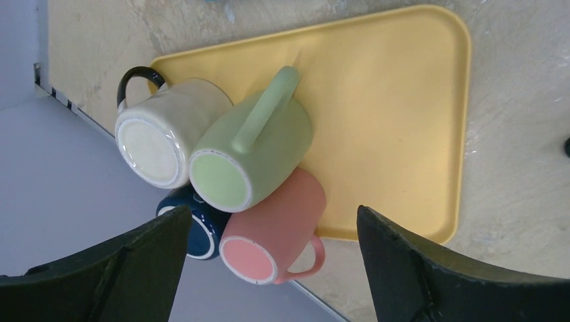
**The dark blue mug at (x=210, y=218) or the pale green mug at (x=252, y=147): which is closer to the fingertips of the gripper?**
pale green mug

**Which horizontal direction does the pale green mug at (x=252, y=147) take toward the yellow tray at (x=380, y=62) in this image, right or left?**
right

**The yellow tray at (x=380, y=62) doesn't move. Which way, right or left, does the pink mug at (x=267, y=235) need to travel in the image to reach it?**
right

